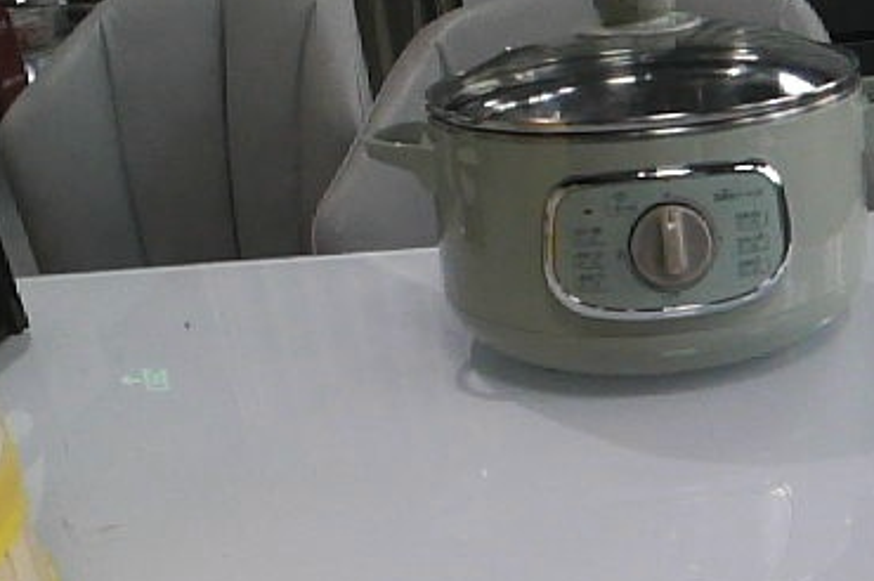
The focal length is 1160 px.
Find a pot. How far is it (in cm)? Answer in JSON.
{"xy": [648, 185], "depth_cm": 54.7}
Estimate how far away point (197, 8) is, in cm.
146.8
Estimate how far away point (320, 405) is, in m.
0.633
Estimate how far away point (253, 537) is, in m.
0.511
